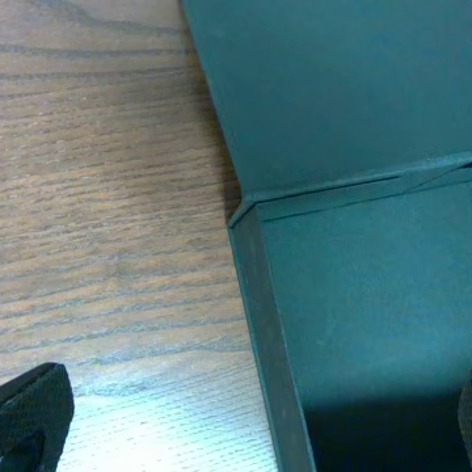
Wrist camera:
- From the viewpoint of someone looking out from the camera, is the lid on their right or left?
A. left
B. right
- B
- Suppose the picture were reflected as in a mirror. Where would the lid sit relative to the gripper, left or right?
A. right
B. left
- B
- Suppose another picture is butted against this photo's left edge. Is the box located at x=424, y=257 nearer that shared border than the opposite edge?
A. yes
B. no
- B
